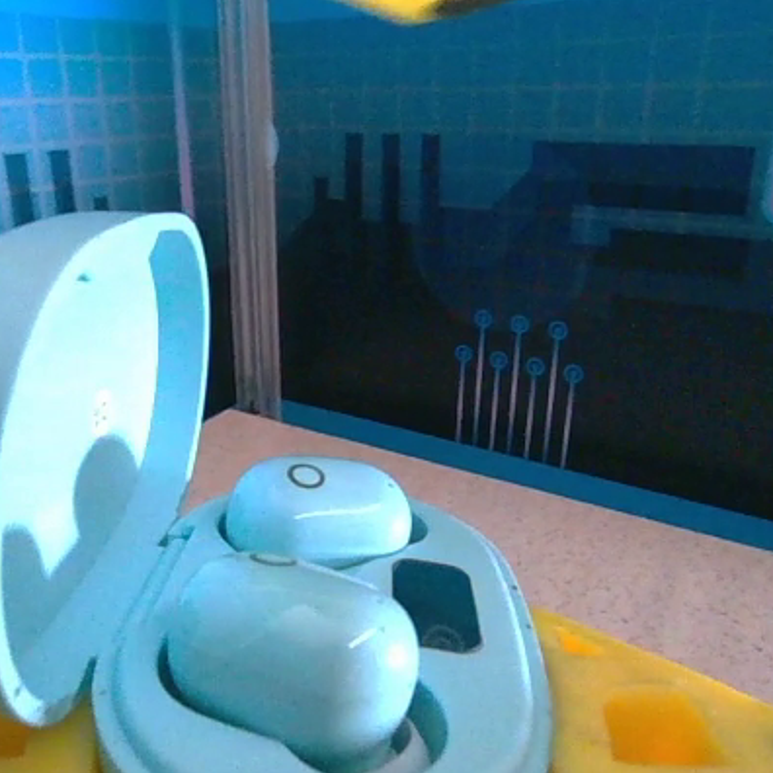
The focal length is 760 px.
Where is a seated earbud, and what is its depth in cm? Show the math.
Pixel: (289, 650)
Endpoints: (179, 598), (406, 707)
Apparent size = sqrt((406 - 179)^2 + (707 - 598)^2) = 252 px
Actual size ≈ 2.0 cm
Depth = focal length * actual size / apparent size = 760 * 2.0 / 252 = 6.0 cm
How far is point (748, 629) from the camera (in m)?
0.495
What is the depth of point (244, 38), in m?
0.766
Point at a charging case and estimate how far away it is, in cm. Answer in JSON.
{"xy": [38, 553], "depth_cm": 7.1}
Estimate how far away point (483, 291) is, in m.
0.729
